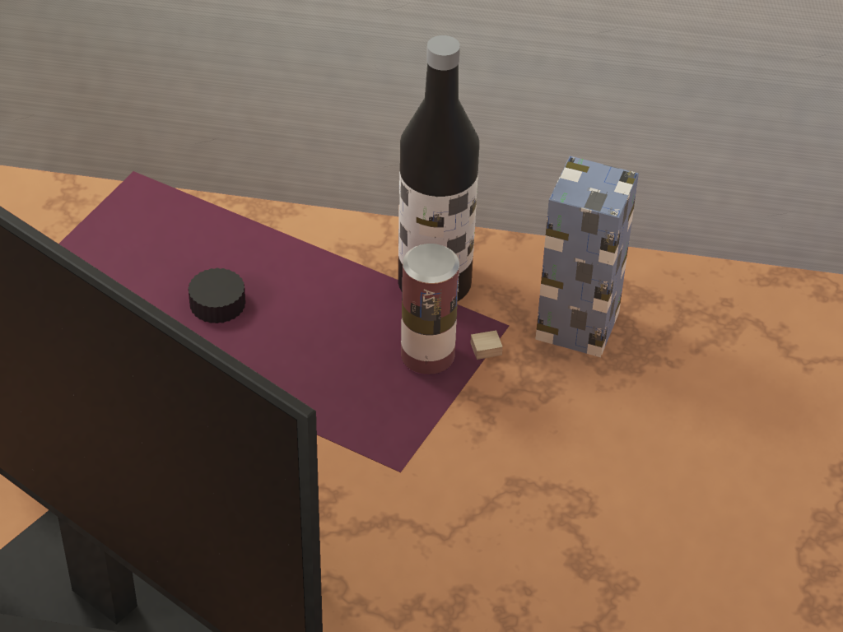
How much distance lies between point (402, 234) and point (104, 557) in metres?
0.48

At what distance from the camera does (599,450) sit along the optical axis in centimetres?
172.8

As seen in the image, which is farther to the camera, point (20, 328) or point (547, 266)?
point (547, 266)

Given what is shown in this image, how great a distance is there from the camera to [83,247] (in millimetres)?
1906

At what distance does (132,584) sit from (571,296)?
0.51 m

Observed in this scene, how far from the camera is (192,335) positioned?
46.38 inches

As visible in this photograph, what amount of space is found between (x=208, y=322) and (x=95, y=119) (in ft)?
1.99

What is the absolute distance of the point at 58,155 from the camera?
2.40 metres

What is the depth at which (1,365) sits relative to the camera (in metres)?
1.39

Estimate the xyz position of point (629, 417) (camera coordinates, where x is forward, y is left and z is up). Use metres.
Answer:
(1.758, -0.200, -0.098)

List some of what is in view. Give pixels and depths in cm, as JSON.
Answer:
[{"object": "bottle", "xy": [440, 167], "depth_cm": 172.2}, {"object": "can", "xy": [429, 309], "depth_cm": 171.9}]

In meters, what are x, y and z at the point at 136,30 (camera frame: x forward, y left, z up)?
(2.229, 0.347, 0.348)

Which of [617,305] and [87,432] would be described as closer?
[87,432]

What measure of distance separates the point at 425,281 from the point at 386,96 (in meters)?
0.59

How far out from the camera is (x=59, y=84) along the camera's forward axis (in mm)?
2312

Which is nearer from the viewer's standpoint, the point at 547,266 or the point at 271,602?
the point at 271,602

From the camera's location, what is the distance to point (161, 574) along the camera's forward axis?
4.649 feet

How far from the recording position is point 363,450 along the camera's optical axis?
1.72 m
